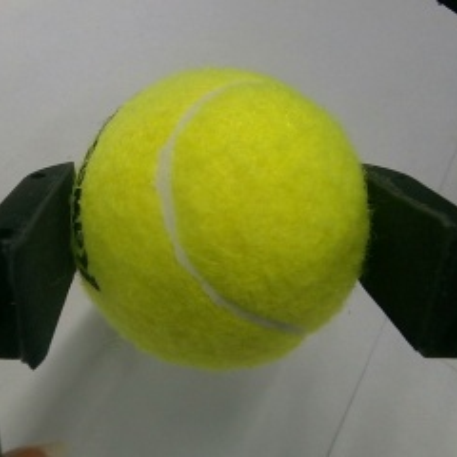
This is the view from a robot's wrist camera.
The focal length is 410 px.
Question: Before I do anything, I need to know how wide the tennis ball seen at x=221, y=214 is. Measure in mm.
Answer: My estimate is 65 mm.

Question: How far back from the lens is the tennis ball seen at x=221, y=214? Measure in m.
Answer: About 0.078 m from the camera.

